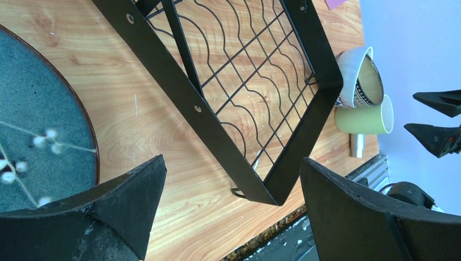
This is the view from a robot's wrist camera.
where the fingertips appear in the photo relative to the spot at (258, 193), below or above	above
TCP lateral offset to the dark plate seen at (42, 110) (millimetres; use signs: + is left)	+129
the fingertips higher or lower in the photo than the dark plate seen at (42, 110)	lower
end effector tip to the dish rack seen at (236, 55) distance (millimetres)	230
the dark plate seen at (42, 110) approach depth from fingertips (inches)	1.2
